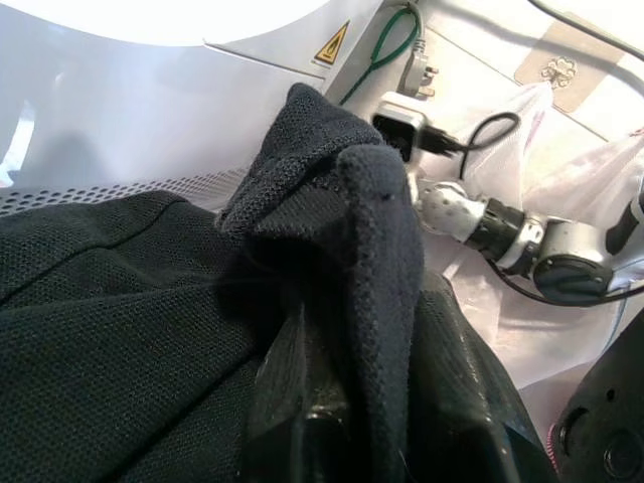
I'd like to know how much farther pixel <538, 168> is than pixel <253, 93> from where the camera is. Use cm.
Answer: approximately 14.9 cm
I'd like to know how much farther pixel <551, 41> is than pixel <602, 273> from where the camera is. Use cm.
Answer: approximately 11.8 cm
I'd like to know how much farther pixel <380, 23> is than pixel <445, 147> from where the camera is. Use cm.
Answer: approximately 15.7 cm
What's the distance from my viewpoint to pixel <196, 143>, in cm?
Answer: approximately 31.1 cm
